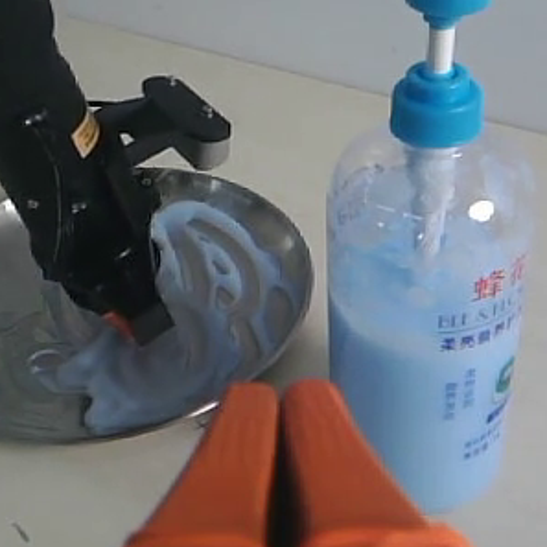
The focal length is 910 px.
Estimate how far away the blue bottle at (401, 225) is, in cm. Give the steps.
Physical span ≈ 8.5 cm
Edge pixels: (328, 218), (529, 239)
Span in the image = √((529 − 328)² + (239 − 218)²) = 202 px
Depth = focal length × physical span / span in the image = 910 × 8.5 / 202 = 38.3 cm
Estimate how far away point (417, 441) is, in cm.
41.7
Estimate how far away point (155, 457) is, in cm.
49.0
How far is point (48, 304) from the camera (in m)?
0.59
